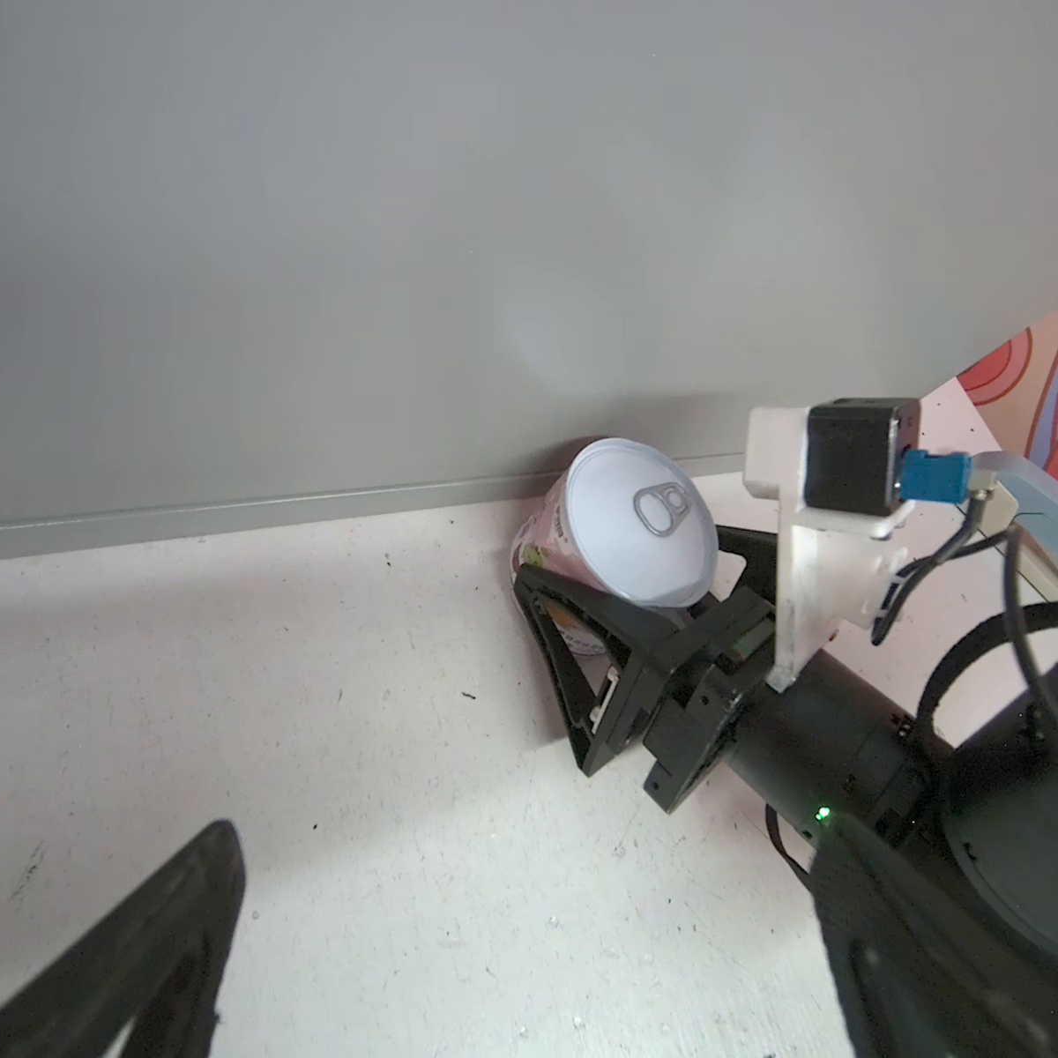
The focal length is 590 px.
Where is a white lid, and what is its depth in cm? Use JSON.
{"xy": [642, 526], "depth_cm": 24.6}
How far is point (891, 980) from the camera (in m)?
0.072
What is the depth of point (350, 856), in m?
0.205
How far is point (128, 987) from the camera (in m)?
0.072
